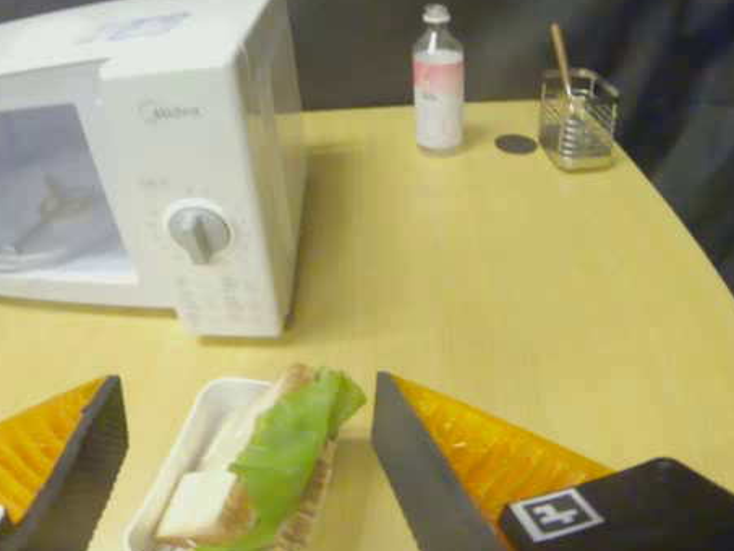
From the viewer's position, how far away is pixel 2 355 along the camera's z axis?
0.367 meters

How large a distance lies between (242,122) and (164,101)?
0.046 metres

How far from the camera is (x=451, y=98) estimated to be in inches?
22.79

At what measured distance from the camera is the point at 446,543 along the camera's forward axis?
9.8 centimetres

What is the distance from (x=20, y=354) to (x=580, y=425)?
0.436 metres

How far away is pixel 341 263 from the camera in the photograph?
1.560ft

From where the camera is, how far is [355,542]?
0.266 m

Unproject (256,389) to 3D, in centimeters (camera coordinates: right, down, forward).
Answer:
(-6.4, 8.2, 31.2)

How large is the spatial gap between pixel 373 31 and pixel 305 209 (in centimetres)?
31.8

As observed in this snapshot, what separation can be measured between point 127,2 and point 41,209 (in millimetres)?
269

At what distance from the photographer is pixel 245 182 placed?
0.303 m

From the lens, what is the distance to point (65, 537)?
0.086 metres

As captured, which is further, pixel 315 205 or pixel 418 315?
pixel 315 205

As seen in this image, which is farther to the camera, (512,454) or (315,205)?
(315,205)

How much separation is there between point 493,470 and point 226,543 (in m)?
0.123

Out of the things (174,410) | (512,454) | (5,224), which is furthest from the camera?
(5,224)

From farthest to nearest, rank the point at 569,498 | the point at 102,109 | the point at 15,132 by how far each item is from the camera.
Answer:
the point at 15,132 → the point at 102,109 → the point at 569,498

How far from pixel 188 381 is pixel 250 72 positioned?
0.252 metres

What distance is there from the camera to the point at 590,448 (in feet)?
1.006

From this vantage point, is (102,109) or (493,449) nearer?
(493,449)

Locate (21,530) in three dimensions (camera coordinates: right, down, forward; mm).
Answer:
(-57, 59, 70)

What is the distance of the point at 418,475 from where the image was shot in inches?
4.73

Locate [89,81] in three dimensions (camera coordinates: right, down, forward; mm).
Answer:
(-166, -129, 263)
